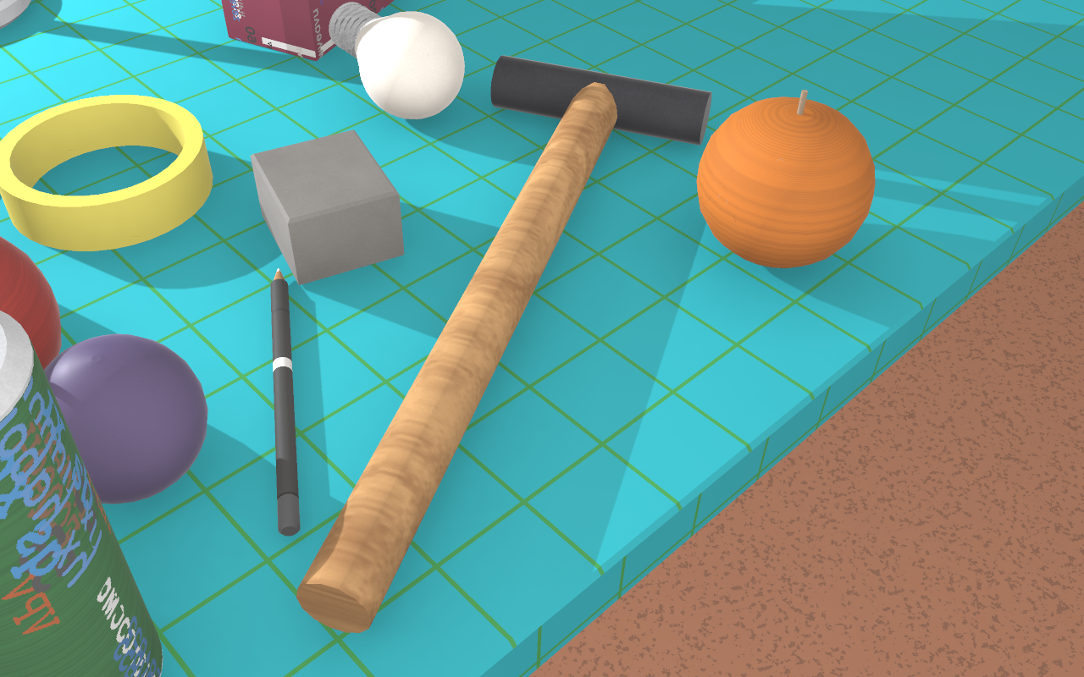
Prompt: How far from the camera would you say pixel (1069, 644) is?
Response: 101.2cm

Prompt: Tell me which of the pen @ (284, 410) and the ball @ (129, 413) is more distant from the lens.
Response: the pen

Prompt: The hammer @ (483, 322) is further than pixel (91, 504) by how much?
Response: 13.6cm

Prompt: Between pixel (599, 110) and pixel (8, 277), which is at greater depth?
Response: pixel (599, 110)

